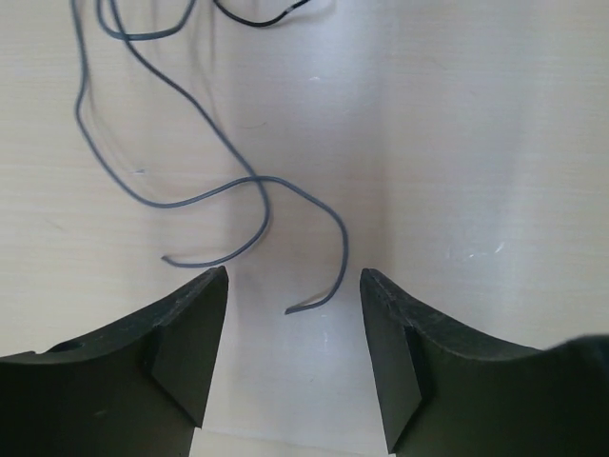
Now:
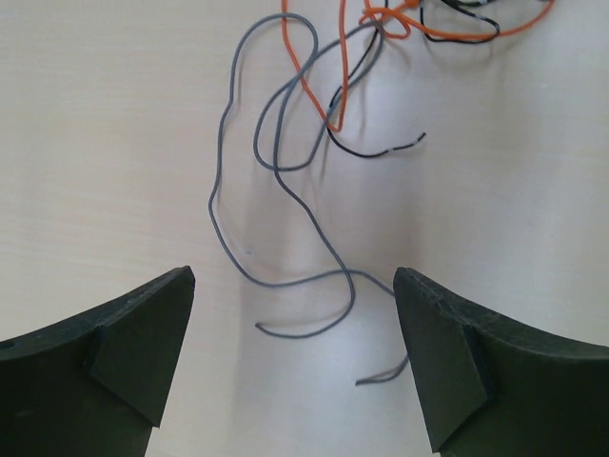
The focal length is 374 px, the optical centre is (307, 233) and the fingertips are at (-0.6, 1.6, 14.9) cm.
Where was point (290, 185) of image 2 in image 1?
[175, 77]
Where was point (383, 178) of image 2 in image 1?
[290, 54]
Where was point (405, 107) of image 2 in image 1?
out of view
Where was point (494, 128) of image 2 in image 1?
out of view
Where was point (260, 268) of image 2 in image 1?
[156, 189]
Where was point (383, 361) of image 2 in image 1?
[312, 283]
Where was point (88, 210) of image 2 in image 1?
out of view
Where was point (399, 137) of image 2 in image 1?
out of view
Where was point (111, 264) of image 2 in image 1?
out of view
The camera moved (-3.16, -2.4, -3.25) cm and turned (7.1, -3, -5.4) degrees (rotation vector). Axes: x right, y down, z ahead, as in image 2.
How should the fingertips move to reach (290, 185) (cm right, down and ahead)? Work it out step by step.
Match in image 1: (175, 77)
Lens distortion: small
Corrected for the turn = (175, 77) rotated by (-7.1, 3, 5.4) degrees = (214, 121)
Disparity in x = 214 - 290 = -76 px
Pixels from centre = 214 - 307 = -93 px
Depth = (focal length * move right - pixels from centre * move ahead) / disparity = (374 * (-3.16) - (-93) * (-3.25)) / (-76) = (-1181.84 - 302.25) / (-76) = -1484.09 / (-76) = 19.5 cm
Right of the camera = (x - centre x) * depth / focal length = (290 - 307) * 19.5 / 374 = -0.9 cm
Down from the camera = (y - centre y) * depth / focal length = (185 - 233) * 19.5 / 374 = -2.5 cm
From the fingertips = (right, down, depth) - fingertips = (-0.9, -2.5, 19.5) - (-0.6, 1.6, 14.9) = (-0.3, -4.1, 4.6) cm
If I closed now, would that point be between the fingertips? no
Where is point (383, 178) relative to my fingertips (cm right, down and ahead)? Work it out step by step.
Match in image 1: (290, 54)
Lens distortion: small
Corrected for the turn = (290, 54) rotated by (-7.1, 3, 5.4) degrees = (324, 108)
Disparity in y = 108 - 178 = -70 px
Pixels from centre = 108 - 233 = -125 px
Depth = (focal length * move down - pixels from centre * move ahead) / disparity = (374 * (-2.4) - (-125) * (-3.25)) / (-70) = (-897.6 - 406.25) / (-70) = -1303.85 / (-70) = 18.6 cm
Right of the camera = (x - centre x) * depth / focal length = (383 - 307) * 18.6 / 374 = 3.8 cm
Down from the camera = (y - centre y) * depth / focal length = (178 - 233) * 18.6 / 374 = -2.7 cm
From the fingertips = (right, down, depth) - fingertips = (3.8, -2.7, 18.6) - (-0.6, 1.6, 14.9) = (4.4, -4.3, 3.7) cm
If I closed now, would that point be between the fingertips? no
